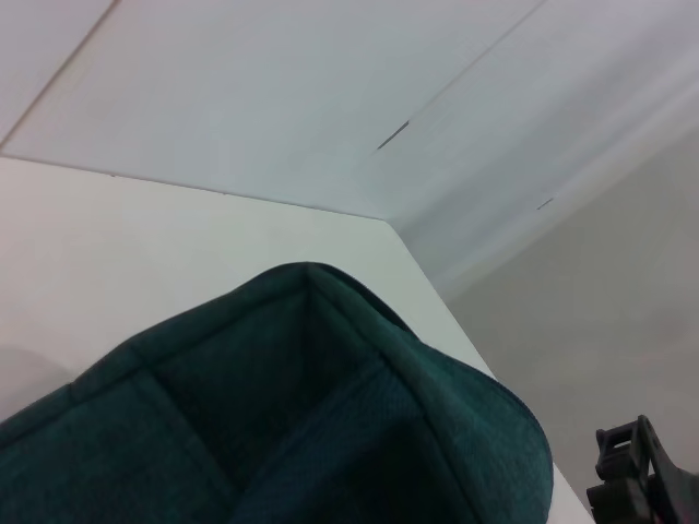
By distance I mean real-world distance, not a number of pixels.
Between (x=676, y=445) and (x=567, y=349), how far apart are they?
0.34 metres

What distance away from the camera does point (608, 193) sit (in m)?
1.65

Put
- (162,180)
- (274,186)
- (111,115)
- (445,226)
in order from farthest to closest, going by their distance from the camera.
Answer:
(445,226)
(274,186)
(162,180)
(111,115)

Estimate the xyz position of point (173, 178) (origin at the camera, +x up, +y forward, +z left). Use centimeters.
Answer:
(7.2, 55.1, 14.0)

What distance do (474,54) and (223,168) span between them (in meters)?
0.26

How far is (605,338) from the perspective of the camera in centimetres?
168.3

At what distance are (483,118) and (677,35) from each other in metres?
0.33

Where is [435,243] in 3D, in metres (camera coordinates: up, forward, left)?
(0.038, 1.198, -0.167)

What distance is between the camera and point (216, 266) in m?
0.54

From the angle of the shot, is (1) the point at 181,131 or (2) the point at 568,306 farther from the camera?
(2) the point at 568,306

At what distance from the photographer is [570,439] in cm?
173.7

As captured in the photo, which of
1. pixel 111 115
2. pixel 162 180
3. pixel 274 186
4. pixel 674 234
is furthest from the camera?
pixel 674 234

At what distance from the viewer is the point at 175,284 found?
0.49 meters

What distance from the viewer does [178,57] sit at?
424 mm

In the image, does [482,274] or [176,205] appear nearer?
[176,205]

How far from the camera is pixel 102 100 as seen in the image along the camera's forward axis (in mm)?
424

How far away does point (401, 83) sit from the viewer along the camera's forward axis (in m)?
0.61

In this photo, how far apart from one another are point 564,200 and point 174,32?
1.22 m

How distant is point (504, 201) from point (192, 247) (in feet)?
2.54

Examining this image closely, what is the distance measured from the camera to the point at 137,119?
458 mm

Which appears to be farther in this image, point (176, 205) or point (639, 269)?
point (639, 269)

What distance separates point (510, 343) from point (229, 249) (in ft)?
4.38

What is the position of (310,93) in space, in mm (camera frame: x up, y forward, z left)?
(140, 541, 26)
